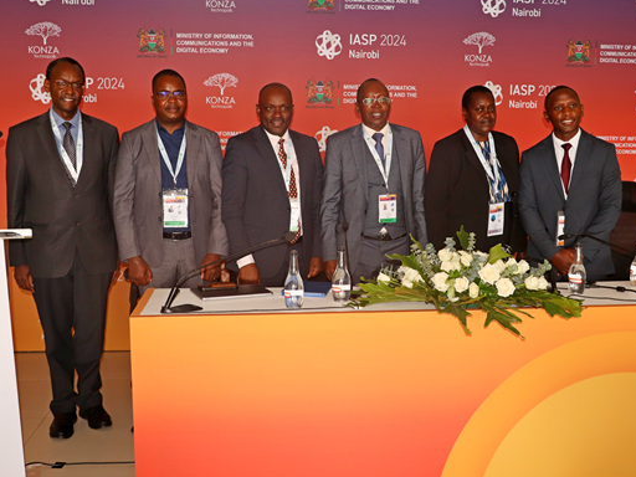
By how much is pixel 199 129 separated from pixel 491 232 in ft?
6.24

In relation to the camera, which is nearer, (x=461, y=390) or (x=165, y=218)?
(x=461, y=390)

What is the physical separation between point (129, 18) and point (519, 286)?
3517 millimetres

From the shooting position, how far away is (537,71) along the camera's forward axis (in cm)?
465

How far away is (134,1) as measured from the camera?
14.3ft

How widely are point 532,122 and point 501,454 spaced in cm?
317

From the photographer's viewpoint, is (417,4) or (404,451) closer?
(404,451)

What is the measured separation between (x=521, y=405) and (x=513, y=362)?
0.59 ft

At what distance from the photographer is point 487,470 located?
2.33 metres

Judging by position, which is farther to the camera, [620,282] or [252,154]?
[252,154]

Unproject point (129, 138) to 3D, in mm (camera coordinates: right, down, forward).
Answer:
(-1082, -577, 3361)

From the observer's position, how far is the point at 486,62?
4.61 meters

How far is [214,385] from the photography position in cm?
226

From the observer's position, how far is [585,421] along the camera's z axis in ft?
7.74

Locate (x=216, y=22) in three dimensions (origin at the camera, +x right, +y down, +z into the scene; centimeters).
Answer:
(-77, -164, 441)

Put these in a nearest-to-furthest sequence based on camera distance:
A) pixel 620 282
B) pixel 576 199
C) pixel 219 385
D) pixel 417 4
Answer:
1. pixel 219 385
2. pixel 620 282
3. pixel 576 199
4. pixel 417 4

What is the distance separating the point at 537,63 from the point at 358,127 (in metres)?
2.02

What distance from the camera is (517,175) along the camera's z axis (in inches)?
144

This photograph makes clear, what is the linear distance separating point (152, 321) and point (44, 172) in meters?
1.43

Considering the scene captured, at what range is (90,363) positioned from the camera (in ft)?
10.9

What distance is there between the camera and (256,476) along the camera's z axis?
2275mm

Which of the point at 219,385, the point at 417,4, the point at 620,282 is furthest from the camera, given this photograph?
the point at 417,4

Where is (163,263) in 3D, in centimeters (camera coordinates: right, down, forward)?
(-89, 15, 338)
